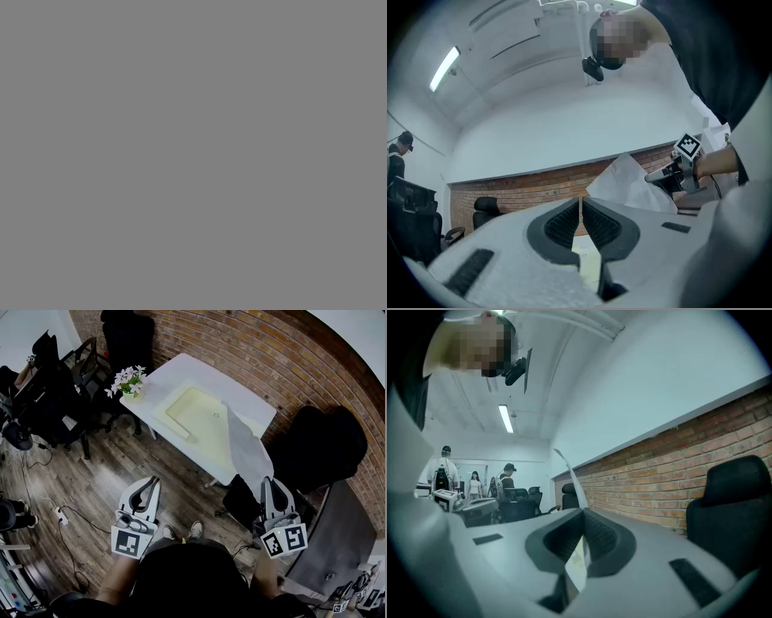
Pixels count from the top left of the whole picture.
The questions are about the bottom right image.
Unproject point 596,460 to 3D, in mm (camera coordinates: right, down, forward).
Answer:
(180, -24, 1137)

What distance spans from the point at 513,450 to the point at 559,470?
255.7cm

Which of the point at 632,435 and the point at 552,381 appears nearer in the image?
the point at 632,435

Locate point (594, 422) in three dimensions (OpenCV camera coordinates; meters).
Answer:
(0.139, -0.446, 0.962)

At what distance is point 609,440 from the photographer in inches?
29.74

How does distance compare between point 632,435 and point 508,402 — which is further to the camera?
point 508,402

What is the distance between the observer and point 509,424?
86.31 inches

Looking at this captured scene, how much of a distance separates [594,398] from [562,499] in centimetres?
166.8

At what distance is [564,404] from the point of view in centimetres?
211.0

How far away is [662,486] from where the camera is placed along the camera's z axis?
47.6 centimetres

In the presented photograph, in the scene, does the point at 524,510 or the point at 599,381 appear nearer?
the point at 599,381

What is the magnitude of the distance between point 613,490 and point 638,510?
1.036 feet

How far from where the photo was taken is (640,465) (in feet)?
2.084

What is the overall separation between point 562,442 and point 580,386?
48.58 inches

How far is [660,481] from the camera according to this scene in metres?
0.491

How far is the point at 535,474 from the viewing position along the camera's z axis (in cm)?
334.2

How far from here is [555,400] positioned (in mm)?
1960
